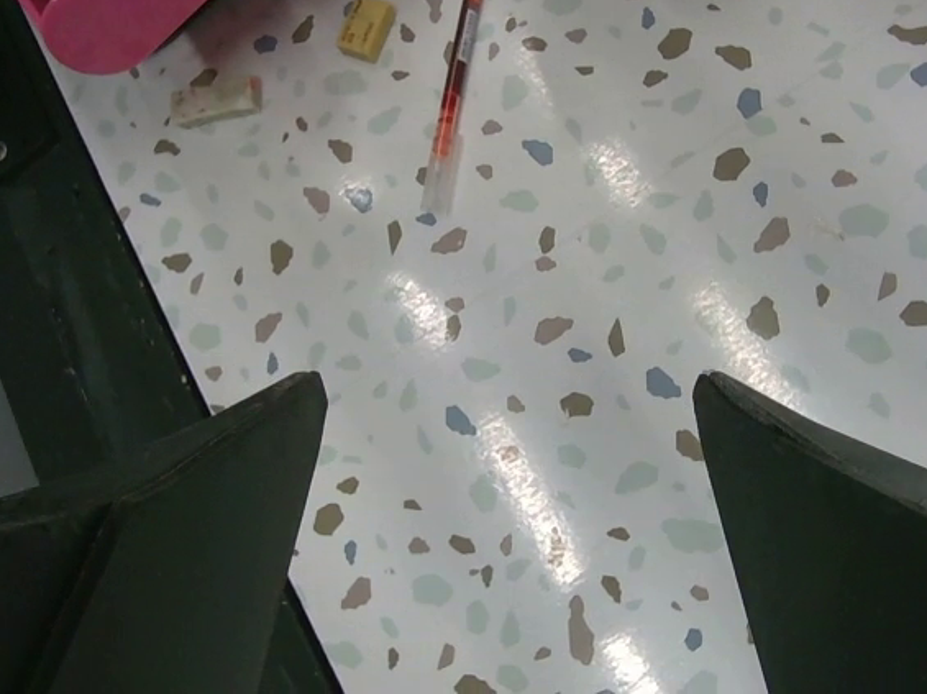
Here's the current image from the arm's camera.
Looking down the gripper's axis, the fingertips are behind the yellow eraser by 26.7 cm.
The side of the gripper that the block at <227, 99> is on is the left.
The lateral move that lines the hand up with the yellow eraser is 8.1 cm left.
